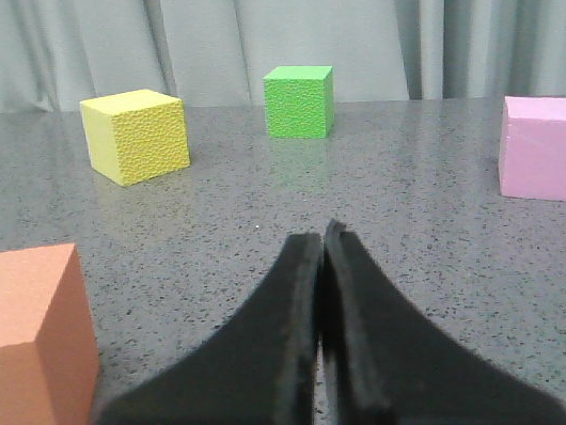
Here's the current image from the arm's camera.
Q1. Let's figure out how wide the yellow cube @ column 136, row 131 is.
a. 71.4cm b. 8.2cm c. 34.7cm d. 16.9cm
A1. b. 8.2cm

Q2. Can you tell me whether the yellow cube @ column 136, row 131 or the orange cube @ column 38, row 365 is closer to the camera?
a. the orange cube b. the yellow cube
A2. a. the orange cube

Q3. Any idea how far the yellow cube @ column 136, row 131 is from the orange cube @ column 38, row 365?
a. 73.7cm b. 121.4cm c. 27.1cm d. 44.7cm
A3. c. 27.1cm

